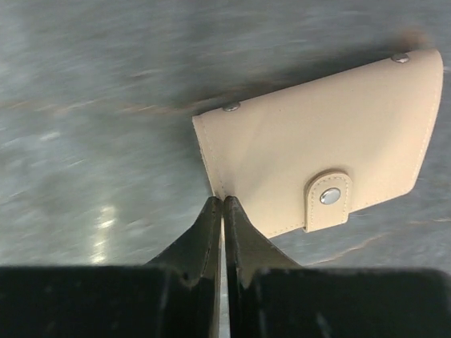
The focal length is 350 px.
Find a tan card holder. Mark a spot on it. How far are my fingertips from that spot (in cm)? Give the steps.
Where the fingertips would meet: pixel (223, 203), depth ≈ 14.9 cm
Tan card holder: pixel (314, 150), depth ≈ 14.5 cm
Ahead = object depth − fingertip depth = 14.5 − 14.9 = -0.4 cm
Right of the fingertips ≈ 3.8 cm
Down from the fingertips ≈ -2.3 cm
Total distance = √(ahead² + right² + down²) = √((-0.4)² + 3.8² + (-2.3)²) = 4.5 cm
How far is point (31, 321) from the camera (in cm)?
3.0
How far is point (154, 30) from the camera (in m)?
0.116
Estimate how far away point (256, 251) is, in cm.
8.6
